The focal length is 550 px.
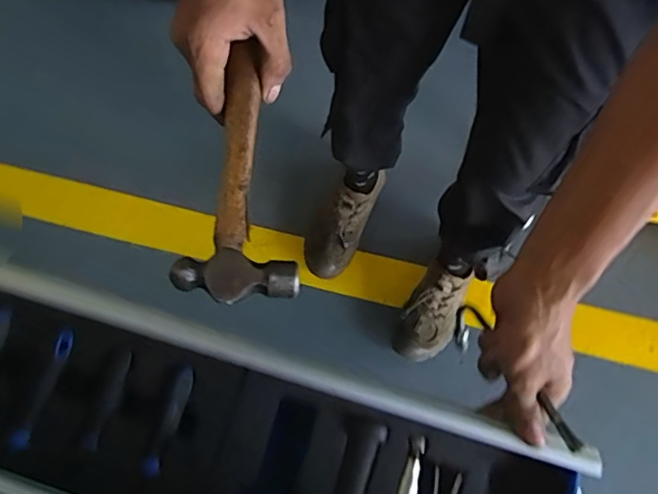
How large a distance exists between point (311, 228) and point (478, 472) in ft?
2.42

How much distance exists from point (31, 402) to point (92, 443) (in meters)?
0.07

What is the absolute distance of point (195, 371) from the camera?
50.2 cm

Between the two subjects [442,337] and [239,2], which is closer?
[239,2]

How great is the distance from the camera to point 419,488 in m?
0.48

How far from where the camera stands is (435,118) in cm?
110.5

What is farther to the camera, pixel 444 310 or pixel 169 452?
pixel 444 310

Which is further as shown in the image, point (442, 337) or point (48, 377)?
point (442, 337)

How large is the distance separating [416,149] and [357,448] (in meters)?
0.78

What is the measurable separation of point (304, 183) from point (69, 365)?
746 mm

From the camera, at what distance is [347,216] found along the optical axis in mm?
1142

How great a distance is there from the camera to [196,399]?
1.633 feet

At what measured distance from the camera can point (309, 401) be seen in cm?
50.0

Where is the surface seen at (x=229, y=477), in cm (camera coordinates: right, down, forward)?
(-8.6, 20.0, 47.9)

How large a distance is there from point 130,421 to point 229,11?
0.36 metres

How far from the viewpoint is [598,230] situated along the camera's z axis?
15.21 inches

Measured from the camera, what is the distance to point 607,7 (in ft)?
1.55

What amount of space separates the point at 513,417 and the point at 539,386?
0.117 ft

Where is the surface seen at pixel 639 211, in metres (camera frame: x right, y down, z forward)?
(0.204, -0.024, 0.376)

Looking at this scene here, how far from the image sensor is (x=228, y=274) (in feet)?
1.30

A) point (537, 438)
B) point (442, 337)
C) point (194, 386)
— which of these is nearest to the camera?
point (537, 438)

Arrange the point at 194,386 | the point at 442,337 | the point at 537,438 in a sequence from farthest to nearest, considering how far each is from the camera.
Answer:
the point at 442,337 > the point at 194,386 > the point at 537,438

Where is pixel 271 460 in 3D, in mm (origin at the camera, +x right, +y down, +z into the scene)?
(-51, 188, 485)
